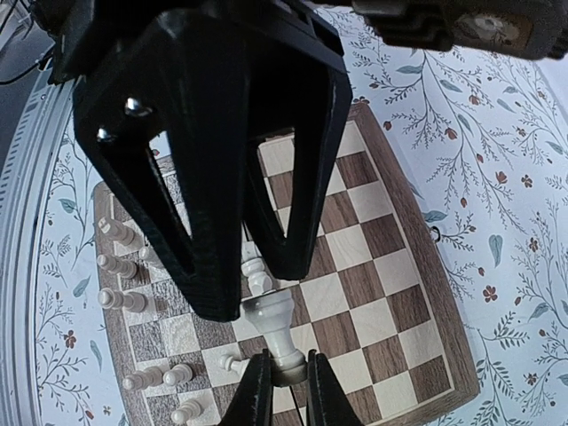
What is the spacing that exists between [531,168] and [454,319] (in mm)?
214

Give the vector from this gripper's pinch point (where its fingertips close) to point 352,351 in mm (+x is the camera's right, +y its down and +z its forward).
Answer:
(48, 51, 109)

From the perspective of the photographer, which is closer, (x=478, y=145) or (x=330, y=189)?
(x=330, y=189)

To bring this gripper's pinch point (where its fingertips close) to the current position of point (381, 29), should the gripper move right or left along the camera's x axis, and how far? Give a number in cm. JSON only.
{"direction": "right", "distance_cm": 2.3}

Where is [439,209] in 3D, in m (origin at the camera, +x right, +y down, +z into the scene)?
(0.145, -0.002, 0.261)

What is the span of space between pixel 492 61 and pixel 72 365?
2.100 ft

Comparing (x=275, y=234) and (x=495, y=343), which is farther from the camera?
(x=495, y=343)

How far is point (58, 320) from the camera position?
0.790ft

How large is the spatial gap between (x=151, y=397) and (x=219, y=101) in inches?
9.37

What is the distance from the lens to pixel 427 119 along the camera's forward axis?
296 millimetres

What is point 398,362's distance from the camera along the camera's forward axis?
0.645ft

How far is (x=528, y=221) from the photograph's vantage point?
0.820ft

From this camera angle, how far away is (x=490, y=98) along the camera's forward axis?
0.305 m

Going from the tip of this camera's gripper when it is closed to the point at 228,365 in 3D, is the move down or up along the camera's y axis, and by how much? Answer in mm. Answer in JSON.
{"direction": "down", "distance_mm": 62}

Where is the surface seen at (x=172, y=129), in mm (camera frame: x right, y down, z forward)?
(-25, -18, 61)

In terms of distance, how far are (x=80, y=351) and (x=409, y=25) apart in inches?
13.51

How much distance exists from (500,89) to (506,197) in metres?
0.165

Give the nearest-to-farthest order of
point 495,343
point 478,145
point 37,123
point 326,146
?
point 326,146 → point 495,343 → point 478,145 → point 37,123

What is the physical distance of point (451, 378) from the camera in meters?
0.188

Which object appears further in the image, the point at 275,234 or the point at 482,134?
the point at 482,134

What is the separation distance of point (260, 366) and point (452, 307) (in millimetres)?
191

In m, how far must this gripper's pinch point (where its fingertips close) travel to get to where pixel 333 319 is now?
0.126

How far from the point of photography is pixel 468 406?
0.645ft

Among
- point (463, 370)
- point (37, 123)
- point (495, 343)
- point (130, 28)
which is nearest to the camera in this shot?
point (130, 28)

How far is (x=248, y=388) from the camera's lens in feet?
0.230

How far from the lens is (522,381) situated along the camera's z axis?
0.646 ft

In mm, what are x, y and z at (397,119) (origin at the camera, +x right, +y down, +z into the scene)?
(118, -97, 297)
